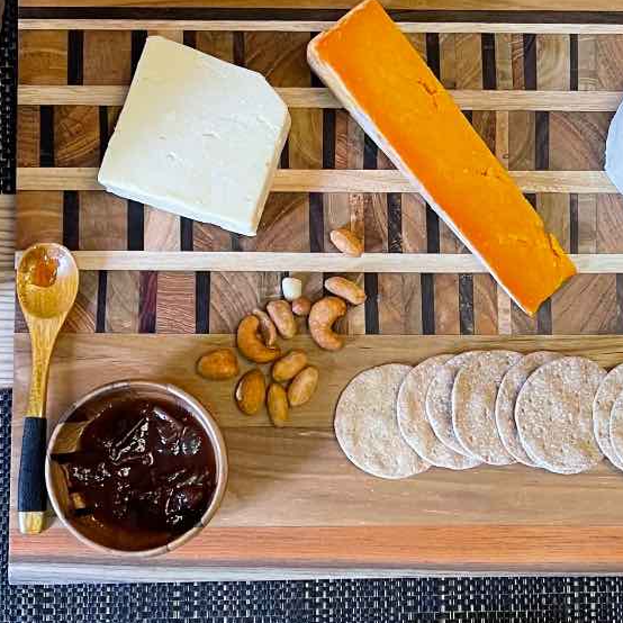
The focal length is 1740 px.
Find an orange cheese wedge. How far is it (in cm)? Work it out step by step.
Position in the image: (439, 151)
Endpoints: (336, 23), (551, 292)
Apparent size = sqrt((551 - 336)^2 + (292 - 23)^2) = 344 px
Physical size: about 16.2 cm
Distance = focal length * physical size / apparent size = 1740 * 16.2 / 344 = 81.9 cm
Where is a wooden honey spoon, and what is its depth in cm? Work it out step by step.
Position in the image: (44, 326)
Endpoints: (29, 533), (48, 244)
Apparent size = sqrt((48 - 29)^2 + (533 - 244)^2) = 290 px
Physical size: about 13.5 cm
Distance = focal length * physical size / apparent size = 1740 * 13.5 / 290 = 81.0 cm
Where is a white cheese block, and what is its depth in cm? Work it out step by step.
Position in the image: (196, 136)
Endpoints: (137, 61), (260, 219)
Apparent size = sqrt((260 - 137)^2 + (219 - 61)^2) = 200 px
Physical size: about 9.3 cm
Distance = focal length * physical size / apparent size = 1740 * 9.3 / 200 = 80.9 cm
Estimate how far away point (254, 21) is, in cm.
82.6
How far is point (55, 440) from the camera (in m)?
0.782
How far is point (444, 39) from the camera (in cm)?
83.0
